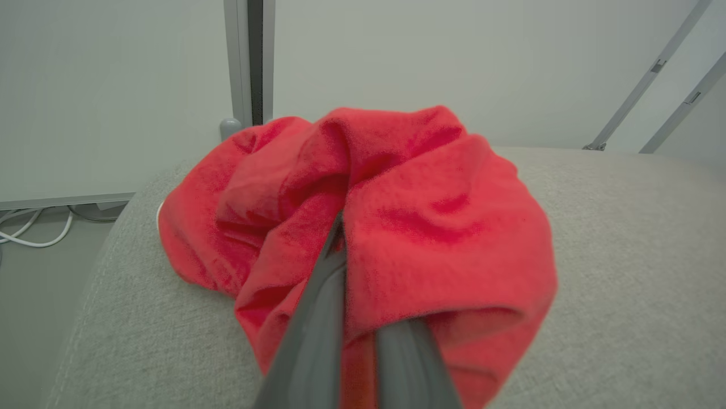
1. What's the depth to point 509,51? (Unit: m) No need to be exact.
Roughly 0.60 m from the viewpoint.
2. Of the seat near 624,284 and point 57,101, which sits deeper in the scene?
That would be point 57,101.
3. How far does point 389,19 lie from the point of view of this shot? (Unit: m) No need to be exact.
Maybe 0.48 m.
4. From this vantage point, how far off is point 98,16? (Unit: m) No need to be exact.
Maybe 0.35 m.
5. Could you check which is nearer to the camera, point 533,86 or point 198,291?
Point 198,291 sits closer.
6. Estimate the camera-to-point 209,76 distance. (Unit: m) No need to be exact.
Somewhere near 0.45 m.
